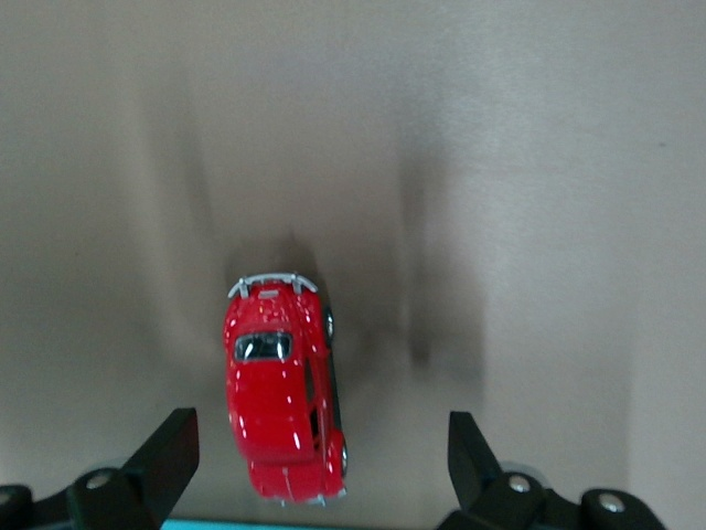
Prompt: Depth difference? the beetle near (282, 390) vs. point (148, 442). I need it in cm. Reply in plain English.
Response: In this image, the beetle near (282, 390) is behind point (148, 442) by roughly 4.6 cm.

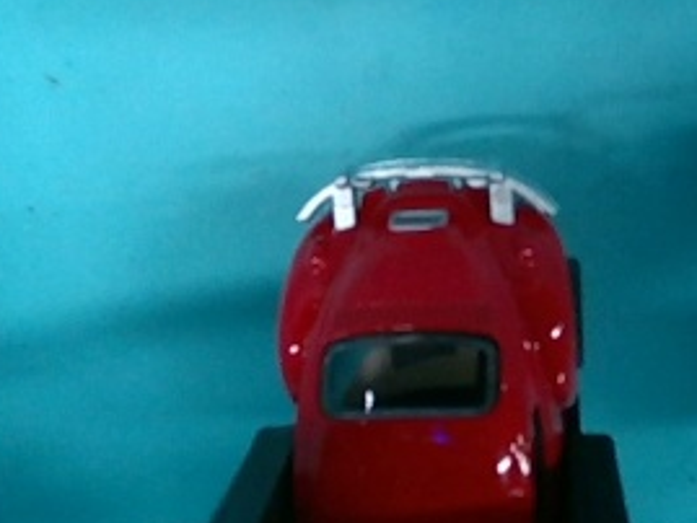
Prompt: Depth difference? point (695, 389) vs. the red beetle toy near (428, 488). I need it in cm. Reply in plain English.
Response: In this image, point (695, 389) is behind the red beetle toy near (428, 488) by roughly 7.5 cm.

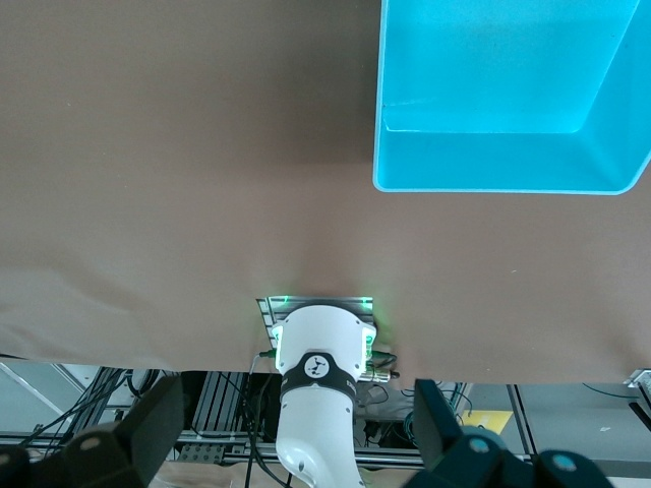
Prompt: Depth difference? point (528, 305) vs. the box near (488, 162). I need it in cm. Reply in plain English.
Response: In this image, point (528, 305) is behind the box near (488, 162) by roughly 24.4 cm.

